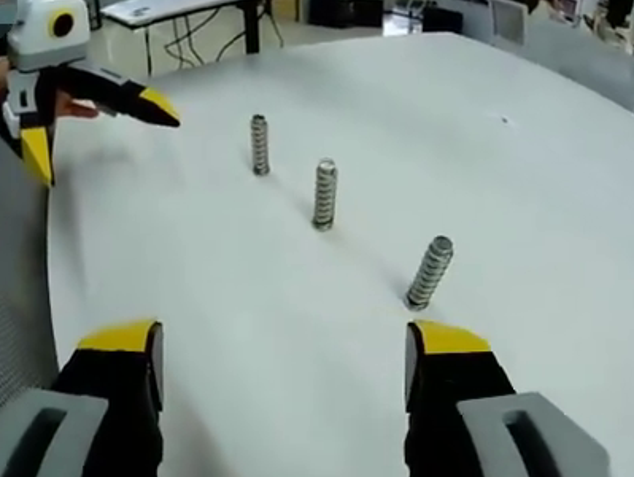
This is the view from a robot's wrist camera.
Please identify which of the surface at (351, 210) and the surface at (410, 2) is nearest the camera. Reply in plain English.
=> The surface at (351, 210).
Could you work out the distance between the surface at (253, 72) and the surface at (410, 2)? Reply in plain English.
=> The distance is about 5769 millimeters.
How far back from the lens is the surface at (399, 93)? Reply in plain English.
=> The surface at (399, 93) sits about 494 millimeters away.
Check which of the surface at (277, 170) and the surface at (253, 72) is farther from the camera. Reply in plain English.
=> My answer is the surface at (253, 72).
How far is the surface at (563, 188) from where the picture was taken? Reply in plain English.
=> About 322 millimeters.
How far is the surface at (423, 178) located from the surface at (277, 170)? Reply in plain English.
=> About 146 millimeters apart.
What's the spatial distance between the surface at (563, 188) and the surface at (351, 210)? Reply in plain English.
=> It's about 270 millimeters.
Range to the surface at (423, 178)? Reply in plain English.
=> I'd say 323 millimeters.
